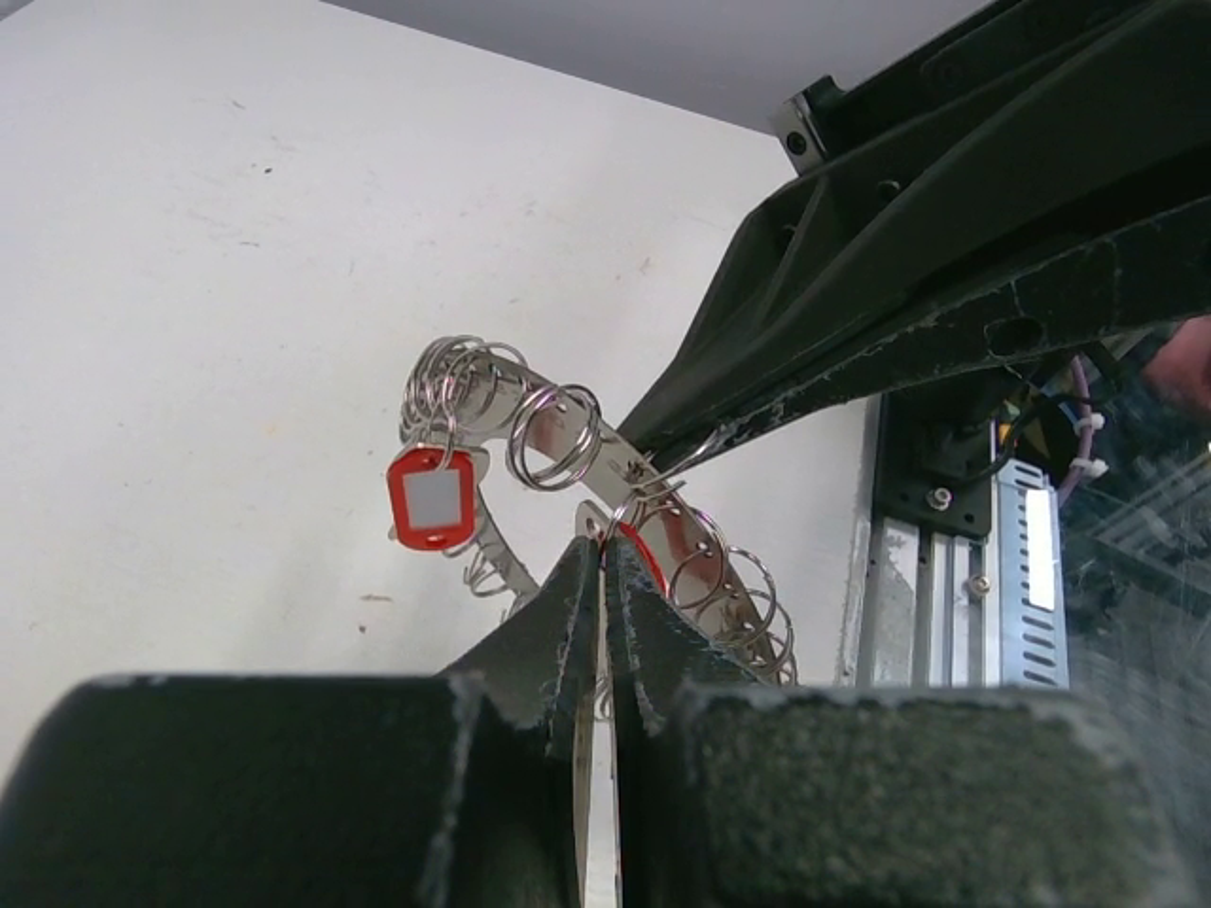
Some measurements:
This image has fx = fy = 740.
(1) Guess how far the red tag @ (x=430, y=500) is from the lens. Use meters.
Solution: 0.181
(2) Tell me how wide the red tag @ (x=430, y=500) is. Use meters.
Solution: 0.020
